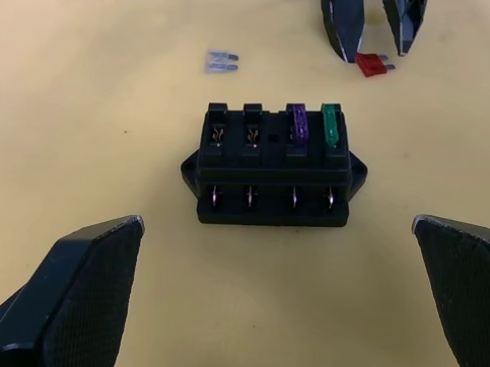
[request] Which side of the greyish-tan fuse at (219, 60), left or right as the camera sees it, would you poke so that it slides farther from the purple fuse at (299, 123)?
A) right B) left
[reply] A
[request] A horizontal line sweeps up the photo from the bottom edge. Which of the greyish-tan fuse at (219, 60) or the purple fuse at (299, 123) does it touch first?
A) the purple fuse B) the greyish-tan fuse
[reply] A
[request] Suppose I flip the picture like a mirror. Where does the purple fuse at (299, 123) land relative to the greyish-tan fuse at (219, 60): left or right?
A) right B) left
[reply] B
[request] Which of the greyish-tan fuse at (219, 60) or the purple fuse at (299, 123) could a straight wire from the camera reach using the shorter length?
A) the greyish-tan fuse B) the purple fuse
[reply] B
